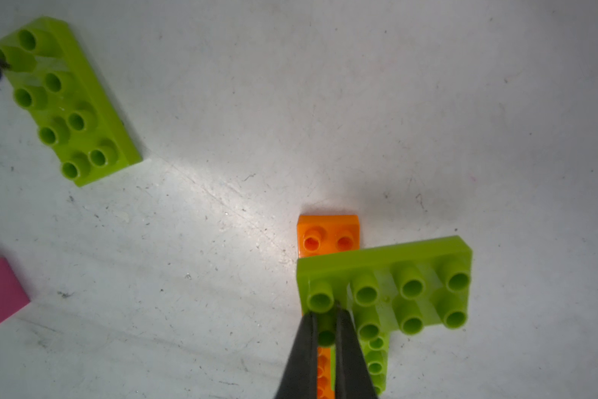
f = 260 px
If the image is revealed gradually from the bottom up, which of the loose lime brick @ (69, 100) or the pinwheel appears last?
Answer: the loose lime brick
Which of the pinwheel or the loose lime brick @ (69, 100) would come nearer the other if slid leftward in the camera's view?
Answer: the pinwheel
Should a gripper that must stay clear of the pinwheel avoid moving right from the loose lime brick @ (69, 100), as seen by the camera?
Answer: yes
